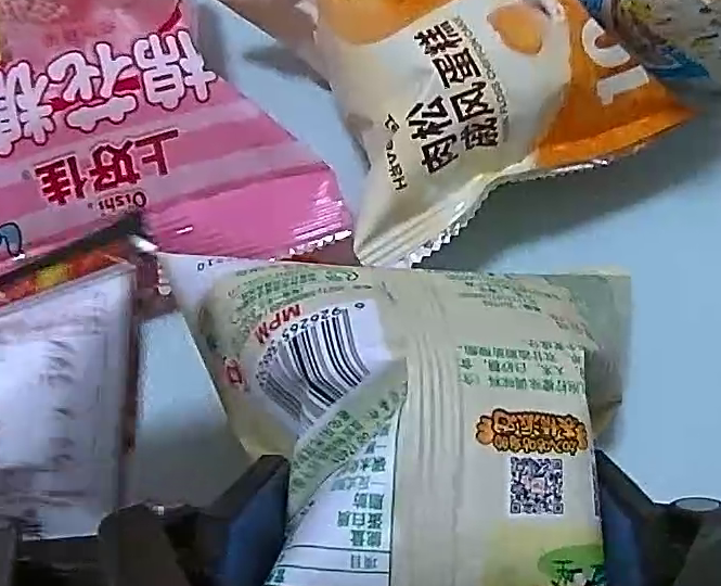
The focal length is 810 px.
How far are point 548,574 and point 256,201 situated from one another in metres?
0.124

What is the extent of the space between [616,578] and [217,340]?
81mm

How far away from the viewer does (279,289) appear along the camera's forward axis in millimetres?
145

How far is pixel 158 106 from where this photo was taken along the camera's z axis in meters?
0.192

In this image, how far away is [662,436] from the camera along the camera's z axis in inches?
7.81

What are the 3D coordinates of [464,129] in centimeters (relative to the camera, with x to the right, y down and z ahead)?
(2.5, -4.0, 19.3)

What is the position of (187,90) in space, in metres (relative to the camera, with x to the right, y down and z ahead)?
(-0.044, -0.050, 0.194)

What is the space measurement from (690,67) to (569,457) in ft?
0.512

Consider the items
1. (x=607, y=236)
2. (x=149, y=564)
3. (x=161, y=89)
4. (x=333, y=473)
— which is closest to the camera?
(x=149, y=564)

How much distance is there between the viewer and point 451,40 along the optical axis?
0.193 m

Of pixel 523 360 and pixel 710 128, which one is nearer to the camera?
pixel 523 360

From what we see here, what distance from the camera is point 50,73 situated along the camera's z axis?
183mm

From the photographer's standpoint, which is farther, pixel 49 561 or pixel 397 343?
pixel 397 343

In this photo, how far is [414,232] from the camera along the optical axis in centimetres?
20.1

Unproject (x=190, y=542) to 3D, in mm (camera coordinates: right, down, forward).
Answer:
(-23, 33, 104)

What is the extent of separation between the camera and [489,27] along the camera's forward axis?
19.5 centimetres

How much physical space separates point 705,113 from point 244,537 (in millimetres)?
214

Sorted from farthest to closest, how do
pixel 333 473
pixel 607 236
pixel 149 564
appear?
pixel 607 236 > pixel 333 473 > pixel 149 564

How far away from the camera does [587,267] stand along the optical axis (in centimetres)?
22.4

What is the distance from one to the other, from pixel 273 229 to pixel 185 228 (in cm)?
2.2

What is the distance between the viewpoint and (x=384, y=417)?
0.408 ft

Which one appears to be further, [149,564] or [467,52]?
[467,52]

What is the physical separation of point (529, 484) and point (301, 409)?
4.0cm
